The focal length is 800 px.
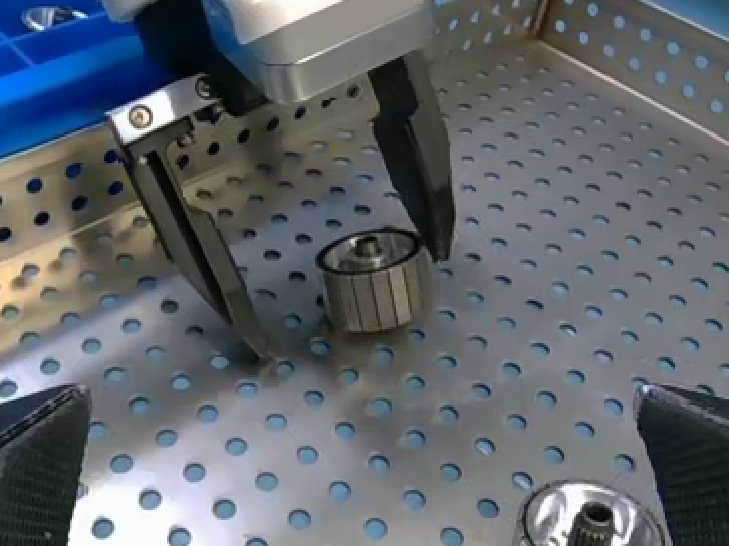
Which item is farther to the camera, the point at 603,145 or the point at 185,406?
the point at 603,145

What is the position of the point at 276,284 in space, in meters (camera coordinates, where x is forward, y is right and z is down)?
(0.271, -0.031, 0.004)

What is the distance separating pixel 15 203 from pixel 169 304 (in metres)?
0.06

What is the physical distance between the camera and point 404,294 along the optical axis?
25.1 centimetres

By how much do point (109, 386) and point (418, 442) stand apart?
9.4 centimetres

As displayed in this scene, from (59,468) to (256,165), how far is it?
0.793 feet

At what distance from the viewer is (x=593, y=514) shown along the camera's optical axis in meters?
0.19

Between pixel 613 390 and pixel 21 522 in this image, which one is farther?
pixel 613 390

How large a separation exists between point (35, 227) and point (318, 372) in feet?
0.36

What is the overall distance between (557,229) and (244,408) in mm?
143

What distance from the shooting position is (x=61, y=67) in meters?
0.25

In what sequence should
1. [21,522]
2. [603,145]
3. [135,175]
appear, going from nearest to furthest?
[21,522] < [135,175] < [603,145]

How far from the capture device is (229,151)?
1.014 ft

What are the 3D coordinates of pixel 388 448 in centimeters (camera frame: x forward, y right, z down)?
(22.5, 0.7, 5.1)

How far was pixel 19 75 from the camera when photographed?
0.802 feet

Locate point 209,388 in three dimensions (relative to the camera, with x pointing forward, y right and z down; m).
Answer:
(0.233, -0.047, 0.035)

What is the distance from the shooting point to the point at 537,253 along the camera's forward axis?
0.969 ft

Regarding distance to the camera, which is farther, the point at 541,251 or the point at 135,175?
the point at 541,251

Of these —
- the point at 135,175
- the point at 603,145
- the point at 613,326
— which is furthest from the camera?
the point at 603,145

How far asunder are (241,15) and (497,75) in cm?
25.2

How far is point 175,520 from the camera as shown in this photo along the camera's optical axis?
20.1 centimetres

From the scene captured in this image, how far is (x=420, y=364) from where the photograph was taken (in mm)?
250

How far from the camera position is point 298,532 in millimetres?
203
